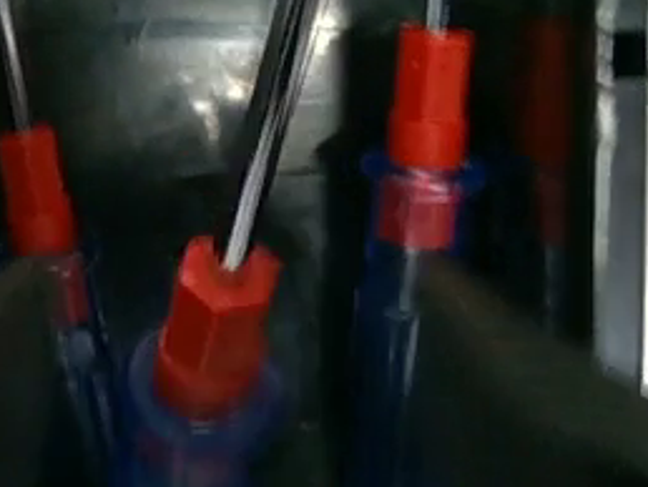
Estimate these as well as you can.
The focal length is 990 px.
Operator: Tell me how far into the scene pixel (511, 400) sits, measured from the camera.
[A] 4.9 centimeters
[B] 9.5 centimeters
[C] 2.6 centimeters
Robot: [B] 9.5 centimeters
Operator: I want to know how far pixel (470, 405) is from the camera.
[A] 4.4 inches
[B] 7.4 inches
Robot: [A] 4.4 inches
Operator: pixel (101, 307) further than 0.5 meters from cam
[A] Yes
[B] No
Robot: [B] No
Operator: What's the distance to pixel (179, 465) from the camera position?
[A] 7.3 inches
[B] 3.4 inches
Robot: [A] 7.3 inches
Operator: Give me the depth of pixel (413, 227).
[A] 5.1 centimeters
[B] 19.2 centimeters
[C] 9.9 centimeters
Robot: [B] 19.2 centimeters
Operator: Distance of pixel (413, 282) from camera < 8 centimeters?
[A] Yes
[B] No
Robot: [B] No
